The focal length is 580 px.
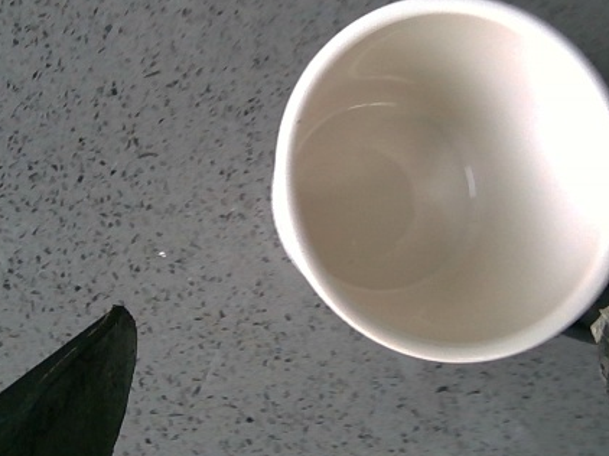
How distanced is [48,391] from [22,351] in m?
0.156

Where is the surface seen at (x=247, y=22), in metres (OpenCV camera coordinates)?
(-0.022, -0.081, 0.225)

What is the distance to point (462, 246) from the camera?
8.95 inches

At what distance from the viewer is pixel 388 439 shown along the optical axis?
230mm

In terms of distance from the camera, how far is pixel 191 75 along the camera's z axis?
0.731 feet

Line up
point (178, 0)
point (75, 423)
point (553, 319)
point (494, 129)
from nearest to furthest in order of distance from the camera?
point (75, 423) → point (553, 319) → point (494, 129) → point (178, 0)

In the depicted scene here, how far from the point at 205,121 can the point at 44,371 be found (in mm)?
154

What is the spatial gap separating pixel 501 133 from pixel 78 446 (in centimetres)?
16.6

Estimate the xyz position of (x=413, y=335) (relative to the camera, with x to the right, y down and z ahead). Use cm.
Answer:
(2.7, 2.7, 14.4)

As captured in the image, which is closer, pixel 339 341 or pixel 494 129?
pixel 494 129

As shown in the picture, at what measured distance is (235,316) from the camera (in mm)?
223

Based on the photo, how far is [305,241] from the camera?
0.458 ft

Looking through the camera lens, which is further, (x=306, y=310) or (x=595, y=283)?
(x=306, y=310)

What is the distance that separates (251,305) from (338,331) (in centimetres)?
3.5

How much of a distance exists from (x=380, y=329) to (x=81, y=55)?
157mm

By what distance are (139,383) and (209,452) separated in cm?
3.8

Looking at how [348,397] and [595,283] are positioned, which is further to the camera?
[348,397]

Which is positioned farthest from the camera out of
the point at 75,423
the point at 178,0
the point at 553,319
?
the point at 178,0

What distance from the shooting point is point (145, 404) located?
21.9 centimetres

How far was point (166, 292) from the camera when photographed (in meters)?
0.221

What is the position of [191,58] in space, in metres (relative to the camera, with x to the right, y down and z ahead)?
(-0.044, -0.066, 0.223)

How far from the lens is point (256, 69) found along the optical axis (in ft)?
0.741

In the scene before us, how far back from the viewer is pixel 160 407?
220 mm
